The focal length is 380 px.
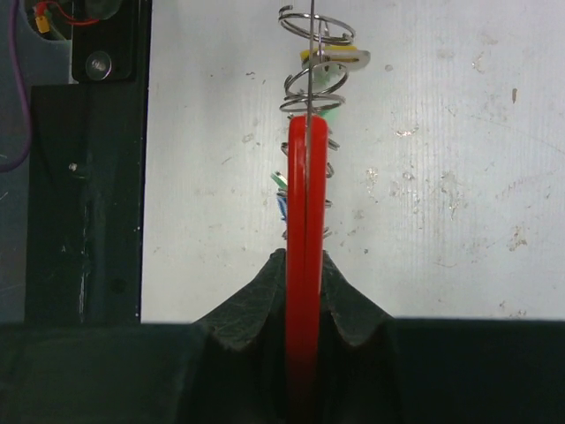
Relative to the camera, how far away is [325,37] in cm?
35.2

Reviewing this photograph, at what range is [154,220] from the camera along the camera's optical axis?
0.394 meters

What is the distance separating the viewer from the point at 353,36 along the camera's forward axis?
1.134 feet

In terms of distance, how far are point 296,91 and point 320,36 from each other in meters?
0.054

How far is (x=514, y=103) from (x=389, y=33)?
0.126 meters

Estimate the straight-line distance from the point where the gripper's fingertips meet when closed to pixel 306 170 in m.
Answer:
0.072

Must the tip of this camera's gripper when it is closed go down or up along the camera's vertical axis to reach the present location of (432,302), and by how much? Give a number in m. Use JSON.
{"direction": "down", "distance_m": 0.061}

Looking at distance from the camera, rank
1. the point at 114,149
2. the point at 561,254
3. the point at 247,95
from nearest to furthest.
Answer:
the point at 561,254, the point at 247,95, the point at 114,149

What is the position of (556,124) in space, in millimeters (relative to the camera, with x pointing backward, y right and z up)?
(-305, 231, 74)

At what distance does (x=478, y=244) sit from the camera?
12.56 inches

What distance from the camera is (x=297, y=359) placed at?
8.4 centimetres

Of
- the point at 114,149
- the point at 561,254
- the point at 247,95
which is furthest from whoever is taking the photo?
the point at 114,149

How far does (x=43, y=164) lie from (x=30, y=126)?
0.045 meters

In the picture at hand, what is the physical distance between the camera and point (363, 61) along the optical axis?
1.132ft

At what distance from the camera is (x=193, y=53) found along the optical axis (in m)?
0.387

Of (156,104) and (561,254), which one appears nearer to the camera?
(561,254)

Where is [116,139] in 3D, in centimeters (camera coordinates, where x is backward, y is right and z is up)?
(-40.4, -16.9, 7.5)

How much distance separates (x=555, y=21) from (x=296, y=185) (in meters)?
0.355

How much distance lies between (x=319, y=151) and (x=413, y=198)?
273 millimetres

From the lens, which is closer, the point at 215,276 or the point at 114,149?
the point at 215,276

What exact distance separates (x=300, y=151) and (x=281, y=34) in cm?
32.3

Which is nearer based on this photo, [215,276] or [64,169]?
[215,276]

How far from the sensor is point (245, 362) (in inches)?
1.87

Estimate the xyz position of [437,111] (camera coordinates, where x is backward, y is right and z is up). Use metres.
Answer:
(-0.329, 0.137, 0.088)

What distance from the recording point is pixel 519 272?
31.1 cm

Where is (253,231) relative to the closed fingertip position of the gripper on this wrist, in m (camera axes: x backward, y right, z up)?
(-0.219, -0.034, -0.001)

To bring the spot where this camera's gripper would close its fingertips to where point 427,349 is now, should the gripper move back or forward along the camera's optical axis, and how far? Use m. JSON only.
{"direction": "back", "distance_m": 0.118}
